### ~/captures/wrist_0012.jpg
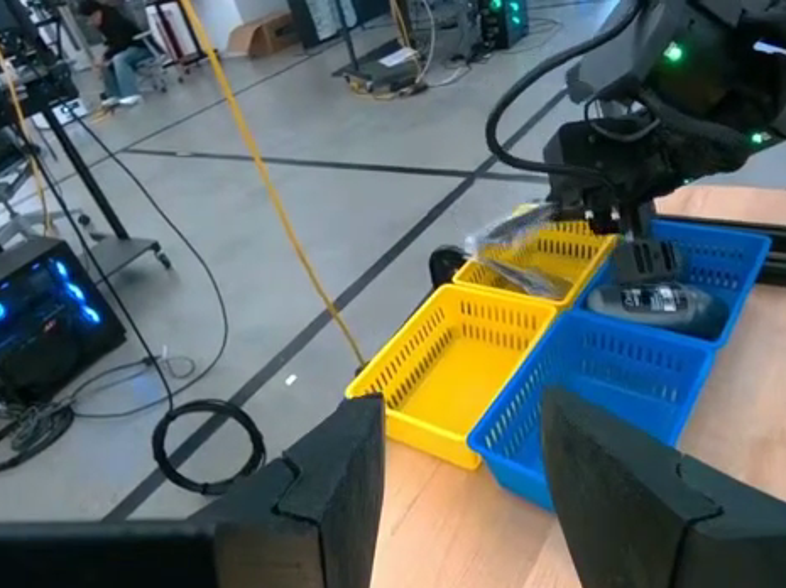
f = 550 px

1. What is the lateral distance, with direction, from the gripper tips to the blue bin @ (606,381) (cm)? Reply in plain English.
In the left-right direction, the blue bin @ (606,381) is displaced from the claw by 15 centimetres right.
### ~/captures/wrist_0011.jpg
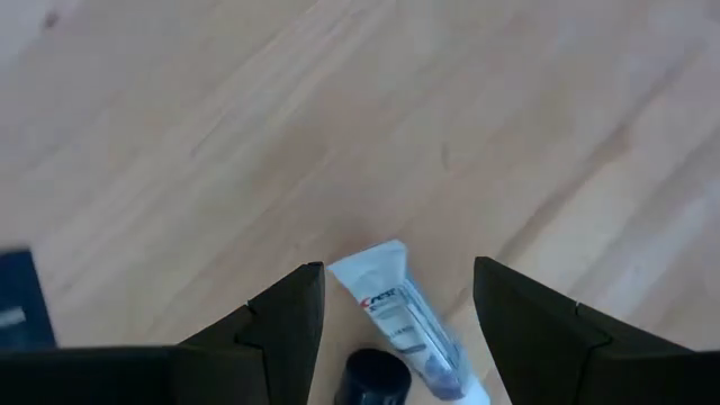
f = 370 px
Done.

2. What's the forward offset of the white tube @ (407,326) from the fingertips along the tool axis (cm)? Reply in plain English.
Projected onto the approach axis, the distance from the fingertips to the white tube @ (407,326) comes to 3 centimetres.
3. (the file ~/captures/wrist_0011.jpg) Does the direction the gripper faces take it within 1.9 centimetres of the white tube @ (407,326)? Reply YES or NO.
NO
